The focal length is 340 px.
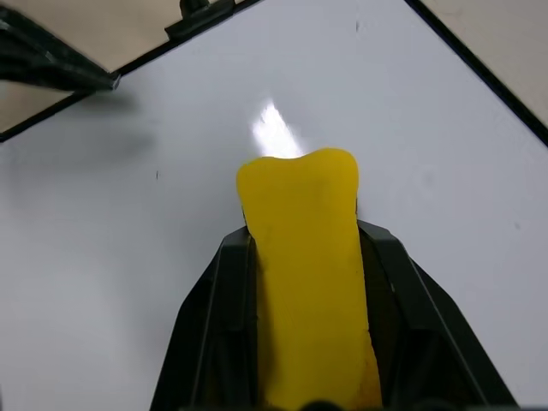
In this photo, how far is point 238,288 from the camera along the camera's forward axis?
0.234 ft

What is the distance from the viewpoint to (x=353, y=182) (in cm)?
9.4

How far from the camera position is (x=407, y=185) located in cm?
11.1

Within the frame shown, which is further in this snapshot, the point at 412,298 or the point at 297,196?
the point at 297,196

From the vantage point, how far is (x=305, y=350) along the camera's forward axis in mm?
75

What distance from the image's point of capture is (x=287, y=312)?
0.261 feet

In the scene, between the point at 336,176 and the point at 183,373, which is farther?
the point at 336,176

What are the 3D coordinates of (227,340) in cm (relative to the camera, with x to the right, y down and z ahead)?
(-0.8, 2.5, 6.2)

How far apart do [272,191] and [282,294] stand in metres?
0.028

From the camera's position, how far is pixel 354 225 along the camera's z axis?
0.288 ft

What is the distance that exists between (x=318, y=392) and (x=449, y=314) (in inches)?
1.26

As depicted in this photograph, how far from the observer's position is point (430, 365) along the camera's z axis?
0.062 metres

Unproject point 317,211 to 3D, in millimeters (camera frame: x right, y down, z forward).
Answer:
(13, 2, 90)

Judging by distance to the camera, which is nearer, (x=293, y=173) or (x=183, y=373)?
(x=183, y=373)

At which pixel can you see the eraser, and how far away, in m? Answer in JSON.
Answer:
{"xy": [300, 223], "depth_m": 0.089}

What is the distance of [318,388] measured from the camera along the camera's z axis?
0.238 ft

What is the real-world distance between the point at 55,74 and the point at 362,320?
0.137 meters

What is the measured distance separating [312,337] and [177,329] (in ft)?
0.100

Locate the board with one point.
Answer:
(128, 258)
